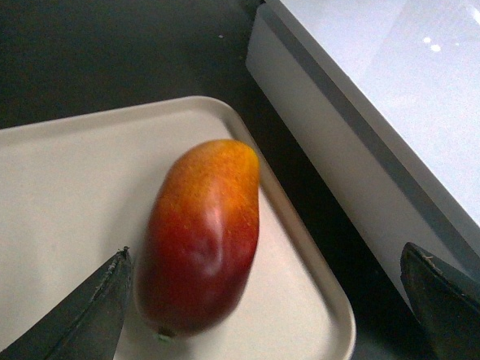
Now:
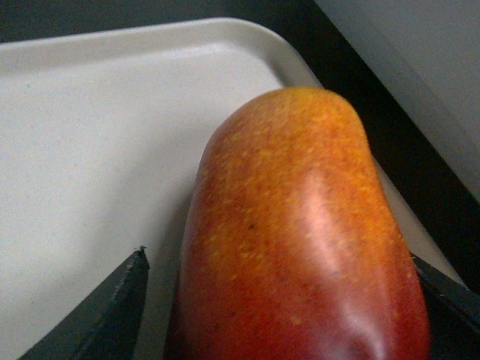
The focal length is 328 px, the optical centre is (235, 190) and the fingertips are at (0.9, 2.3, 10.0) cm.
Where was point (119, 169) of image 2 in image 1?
[128, 182]
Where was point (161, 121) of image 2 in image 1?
[154, 156]
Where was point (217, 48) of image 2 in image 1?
[192, 113]
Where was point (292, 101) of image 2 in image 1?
[211, 146]
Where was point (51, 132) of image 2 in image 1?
[88, 165]
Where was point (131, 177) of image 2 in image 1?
[136, 186]
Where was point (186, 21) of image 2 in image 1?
[174, 99]
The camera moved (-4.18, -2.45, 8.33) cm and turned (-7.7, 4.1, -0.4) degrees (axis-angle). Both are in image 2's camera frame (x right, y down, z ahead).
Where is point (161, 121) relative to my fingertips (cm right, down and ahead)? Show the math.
Match in image 1: (154, 156)
Lens distortion: small
Without the rotation = (154, 156) rotated by (7.7, -4.1, 0.4) degrees = (127, 109)
Disparity in x = 127 − 161 = -34 px
Pixels from centre = 127 − 235 = -108 px
Depth = (focal length × move right − pixels from centre × move ahead) ÷ disparity = (328 × (-4.18) − (-108) × 8.33) ÷ (-34) = (-1371.04 − (-899.64)) ÷ (-34) = -471.4 ÷ (-34) = 13.9 cm
Right of the camera = (x − centre x) × depth ÷ focal length = (161 − 235) × 13.9 ÷ 328 = -3.1 cm
Down from the camera = (y − centre y) × depth ÷ focal length = (121 − 190) × 13.9 ÷ 328 = -2.9 cm
From the fingertips = (right, down, depth) − fingertips = (-3.1, -2.9, 13.9) − (0.9, 2.3, 10.0) = (-4.0, -5.2, 3.9) cm
Would the fingertips close on that exact spot? no
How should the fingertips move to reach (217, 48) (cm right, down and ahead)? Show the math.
Match in image 1: (192, 113)
Lens distortion: small
Without the rotation = (192, 113) rotated by (7.7, -4.1, 0.4) degrees = (166, 63)
Disparity in x = 166 − 217 = -51 px
Pixels from centre = 166 − 235 = -69 px
Depth = (focal length × move right − pixels from centre × move ahead) ÷ disparity = (328 × (-4.18) − (-69) × 8.33) ÷ (-51) = (-1371.04 − (-574.77)) ÷ (-51) = -796.27 ÷ (-51) = 15.6 cm
Right of the camera = (x − centre x) × depth ÷ focal length = (217 − 235) × 15.6 ÷ 328 = -0.9 cm
Down from the camera = (y − centre y) × depth ÷ focal length = (48 − 190) × 15.6 ÷ 328 = -6.8 cm
From the fingertips = (right, down, depth) − fingertips = (-0.9, -6.8, 15.6) − (0.9, 2.3, 10.0) = (-1.8, -9.1, 5.6) cm
Would the fingertips close on that exact spot? no
